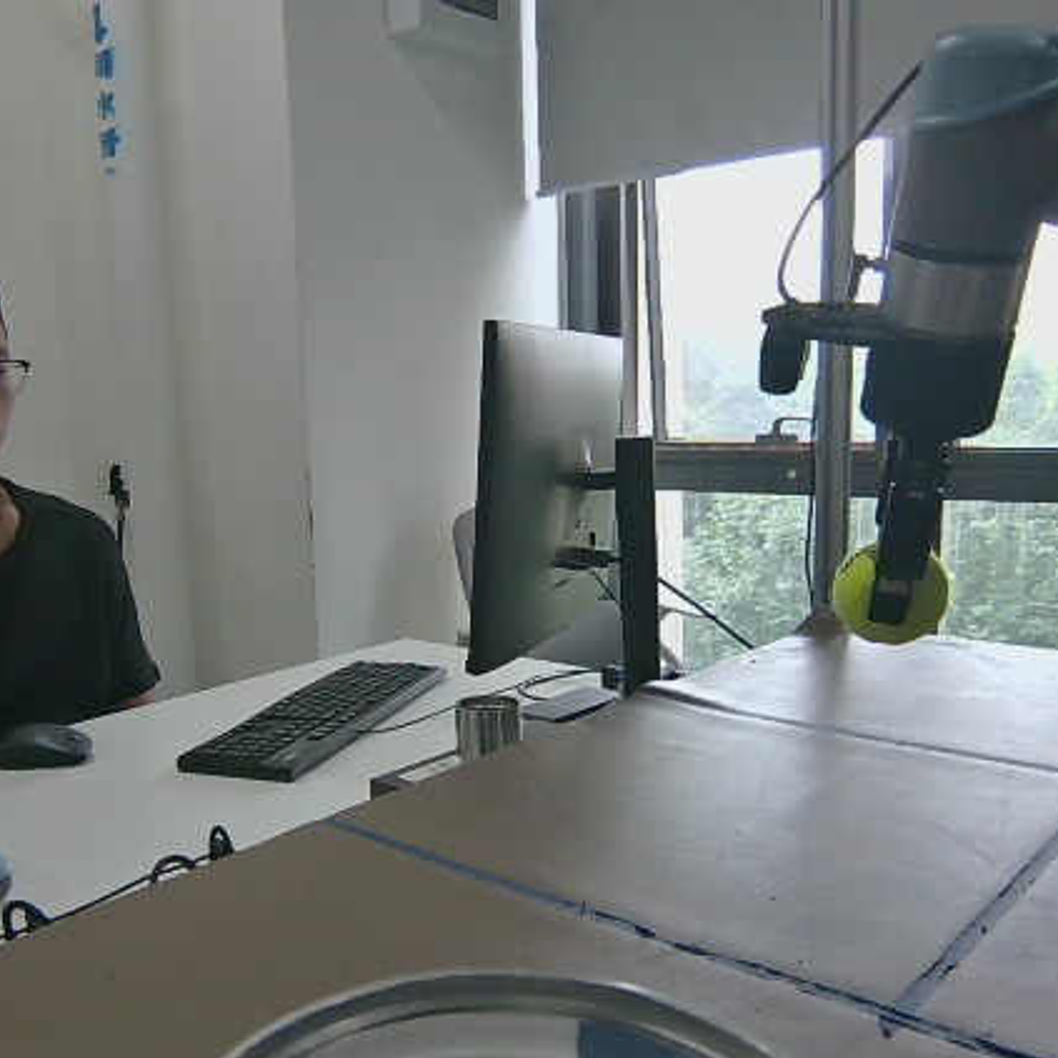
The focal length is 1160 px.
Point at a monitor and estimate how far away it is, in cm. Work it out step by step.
Location: (561, 486)
Edge pixels: (564, 629), (575, 334)
Size in the image = √((575 - 564)² + (629 - 334)²) = 295 px
True size ≈ 31.7 cm
Distance from the camera = focal length × true size / size in the image = 1160 × 31.7 / 295 = 124.7 cm
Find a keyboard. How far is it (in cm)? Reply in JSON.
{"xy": [311, 724], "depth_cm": 134.7}
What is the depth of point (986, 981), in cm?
56.4
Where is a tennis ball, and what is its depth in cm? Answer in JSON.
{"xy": [854, 576], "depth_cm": 74.9}
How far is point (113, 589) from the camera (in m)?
1.60
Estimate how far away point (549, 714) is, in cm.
131.4
